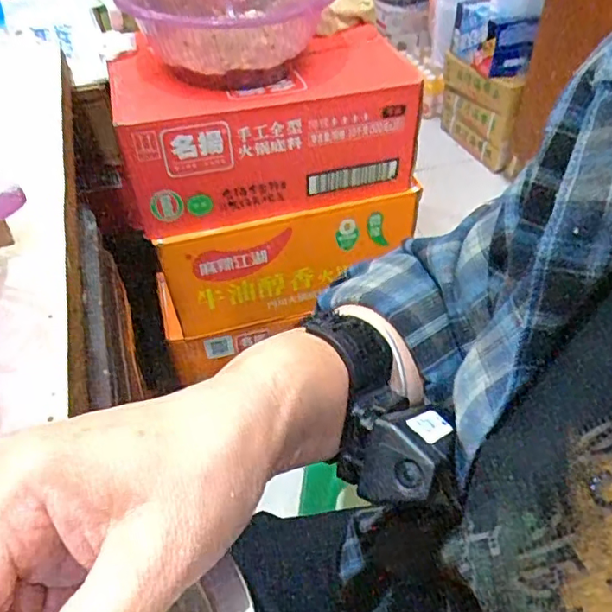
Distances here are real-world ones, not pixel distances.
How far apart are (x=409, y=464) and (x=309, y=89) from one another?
79.6 cm

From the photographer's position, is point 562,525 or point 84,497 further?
point 562,525

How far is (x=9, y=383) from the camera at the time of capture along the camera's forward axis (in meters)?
0.353

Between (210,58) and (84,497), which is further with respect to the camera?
(210,58)

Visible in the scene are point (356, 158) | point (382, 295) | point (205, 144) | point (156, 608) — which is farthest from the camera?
point (356, 158)

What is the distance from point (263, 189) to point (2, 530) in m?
0.758

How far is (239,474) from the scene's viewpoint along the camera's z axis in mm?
175

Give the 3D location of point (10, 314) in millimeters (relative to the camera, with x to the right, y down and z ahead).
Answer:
(-207, 6, 400)

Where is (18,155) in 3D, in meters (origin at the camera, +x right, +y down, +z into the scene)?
(-0.562, -0.295, 1.114)

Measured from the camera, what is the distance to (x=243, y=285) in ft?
3.220

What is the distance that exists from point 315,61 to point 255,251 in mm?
312

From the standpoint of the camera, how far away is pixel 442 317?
30.0 centimetres

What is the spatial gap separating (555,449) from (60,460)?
0.159 metres

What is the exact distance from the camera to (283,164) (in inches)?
33.12

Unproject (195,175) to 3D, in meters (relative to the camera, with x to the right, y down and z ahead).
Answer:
(-0.160, -0.190, 0.825)

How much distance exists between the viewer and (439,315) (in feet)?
0.989

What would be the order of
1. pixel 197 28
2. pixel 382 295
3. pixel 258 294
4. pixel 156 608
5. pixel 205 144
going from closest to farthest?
pixel 156 608 < pixel 382 295 < pixel 197 28 < pixel 205 144 < pixel 258 294

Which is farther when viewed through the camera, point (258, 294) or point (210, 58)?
point (258, 294)

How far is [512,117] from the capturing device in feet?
6.294

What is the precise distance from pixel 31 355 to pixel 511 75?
6.181 ft

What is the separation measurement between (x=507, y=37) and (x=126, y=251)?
4.917 ft

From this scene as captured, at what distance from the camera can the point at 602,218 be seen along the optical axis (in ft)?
0.613

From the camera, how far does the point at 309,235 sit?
0.948 meters
